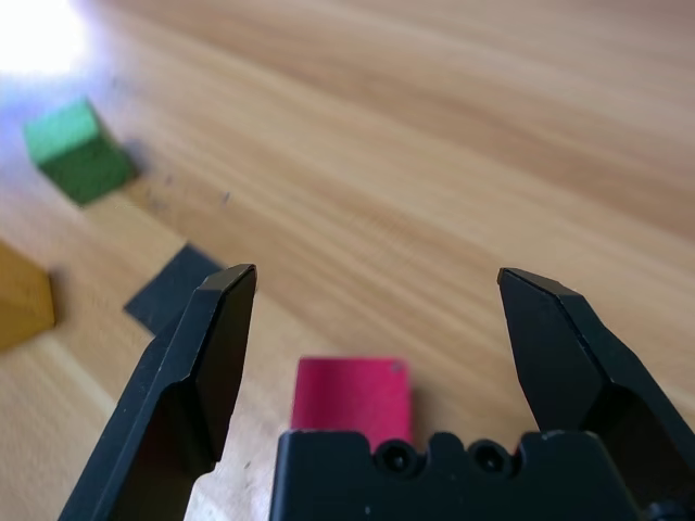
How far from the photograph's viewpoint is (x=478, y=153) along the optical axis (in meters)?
0.246

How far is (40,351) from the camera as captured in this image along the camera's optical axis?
214 millimetres

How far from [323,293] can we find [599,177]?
15.8cm

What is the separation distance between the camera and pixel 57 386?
0.202 meters

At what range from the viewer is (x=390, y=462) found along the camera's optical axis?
0.063 meters

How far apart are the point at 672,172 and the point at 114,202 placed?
0.315 meters

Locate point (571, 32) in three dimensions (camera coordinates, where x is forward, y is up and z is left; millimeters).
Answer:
(294, 155, -158)

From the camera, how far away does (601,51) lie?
0.279 meters

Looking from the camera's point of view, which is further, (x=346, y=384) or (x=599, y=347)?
(x=346, y=384)

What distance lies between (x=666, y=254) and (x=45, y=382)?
0.299 m

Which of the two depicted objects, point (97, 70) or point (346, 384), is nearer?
point (346, 384)

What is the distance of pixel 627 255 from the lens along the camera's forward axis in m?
0.199

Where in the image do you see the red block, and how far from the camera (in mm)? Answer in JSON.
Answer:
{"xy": [354, 397], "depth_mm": 144}

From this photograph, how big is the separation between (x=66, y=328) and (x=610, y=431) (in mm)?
237

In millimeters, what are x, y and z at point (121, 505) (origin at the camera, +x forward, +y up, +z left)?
(61, -35, 32)

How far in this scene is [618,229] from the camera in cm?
20.8

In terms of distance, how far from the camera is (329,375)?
0.489 feet

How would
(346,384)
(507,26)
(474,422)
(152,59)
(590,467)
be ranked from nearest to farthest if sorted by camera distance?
1. (590,467)
2. (346,384)
3. (474,422)
4. (507,26)
5. (152,59)
